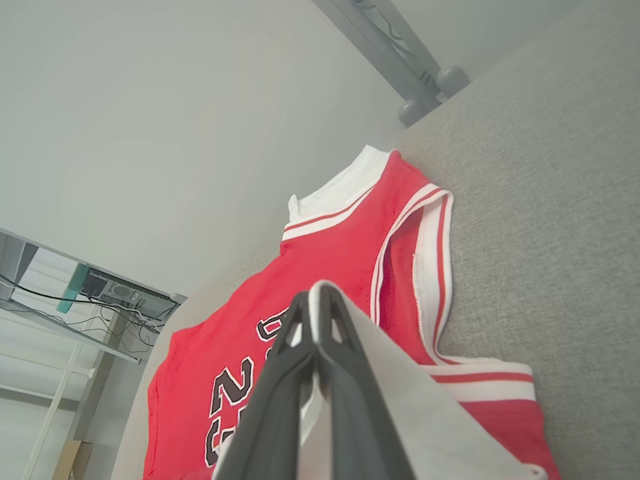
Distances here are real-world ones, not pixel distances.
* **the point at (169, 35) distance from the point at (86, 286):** 44.2 inches.
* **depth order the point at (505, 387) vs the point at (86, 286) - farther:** The point at (86, 286).
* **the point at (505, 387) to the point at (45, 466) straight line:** 90.4 inches.
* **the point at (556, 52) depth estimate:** 10.0 inches.
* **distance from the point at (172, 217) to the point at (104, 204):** 6.3 inches.
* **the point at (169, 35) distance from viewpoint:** 20.1 inches.
